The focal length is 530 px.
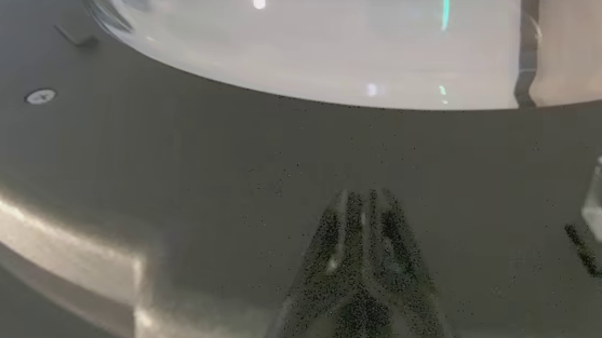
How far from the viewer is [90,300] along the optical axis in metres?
0.115

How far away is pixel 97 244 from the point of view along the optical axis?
0.364ft

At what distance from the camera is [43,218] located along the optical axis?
11.6cm

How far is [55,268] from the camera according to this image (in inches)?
4.60
